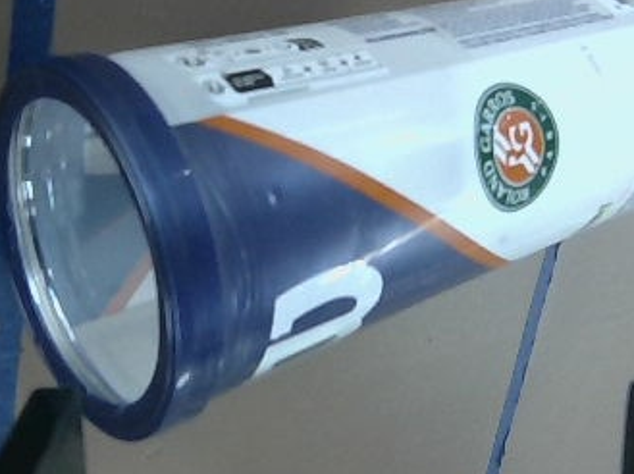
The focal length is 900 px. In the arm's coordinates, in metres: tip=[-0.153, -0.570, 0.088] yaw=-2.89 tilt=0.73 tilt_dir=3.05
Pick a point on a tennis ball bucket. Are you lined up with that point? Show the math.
Tennis ball bucket: at (222, 203)
Spot straight below the gripper: (277, 347)
Error right in the picture ≈ -0.007 m
Error up in the picture ≈ 0.032 m
Picture right, in the arm's axes = (cos(yaw), sin(yaw)) = (cos(-2.89), sin(-2.89)) = (-0.969, -0.249)
Picture up, in the arm's axes = (-sin(yaw), cos(yaw)) = (0.249, -0.969)
Move = error right × picture right + error up × picture up = -0.007 × (-0.969, -0.249) + 0.032 × (0.249, -0.969) = (0.015, -0.029) m
Target = tip + move = (-0.153, -0.570) + (0.015, -0.029) = (-0.138, -0.599) m
Length of the move = √(0.015² + (-0.029)²) = 0.033 m
Lined up (within 0.02 m)? 0.033 ≥ 0.02, so no
